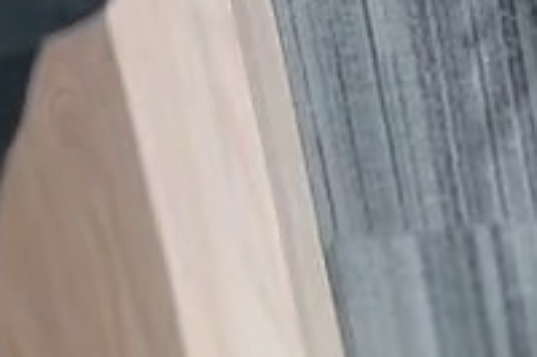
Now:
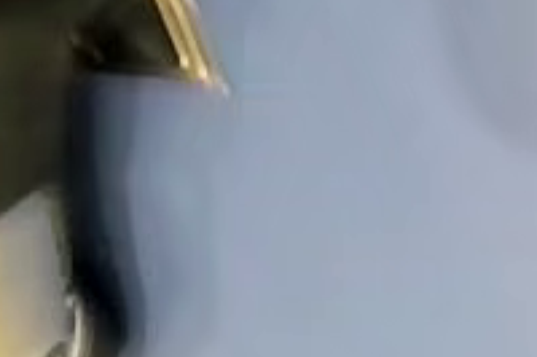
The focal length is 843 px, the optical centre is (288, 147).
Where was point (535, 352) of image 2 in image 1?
out of view
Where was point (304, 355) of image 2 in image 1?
out of view
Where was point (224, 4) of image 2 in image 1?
out of view
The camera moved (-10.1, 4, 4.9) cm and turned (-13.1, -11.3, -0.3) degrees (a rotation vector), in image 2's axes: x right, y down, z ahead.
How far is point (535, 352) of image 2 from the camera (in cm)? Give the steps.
Match in image 1: out of view, so can't triangulate
Depth by eye ≈ 7.4 cm
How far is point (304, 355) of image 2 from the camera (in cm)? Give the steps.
Match in image 1: out of view, so can't triangulate
Depth by eye ≈ 8.8 cm
